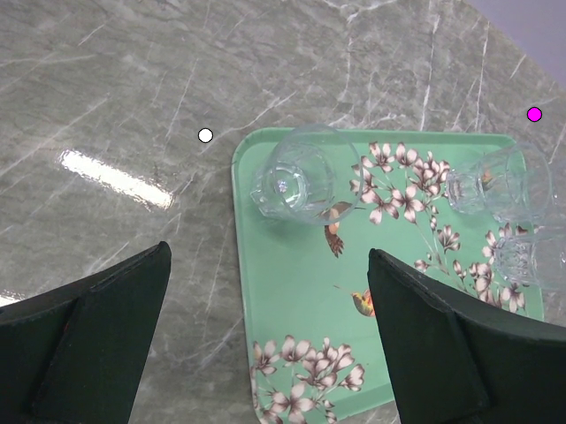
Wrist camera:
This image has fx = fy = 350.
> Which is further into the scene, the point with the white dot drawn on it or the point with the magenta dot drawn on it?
Of the pair the point with the white dot drawn on it and the point with the magenta dot drawn on it, the one farther out is the point with the magenta dot drawn on it.
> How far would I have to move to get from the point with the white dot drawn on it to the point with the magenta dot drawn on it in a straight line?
The distance from the point with the white dot drawn on it to the point with the magenta dot drawn on it is 0.538 m.
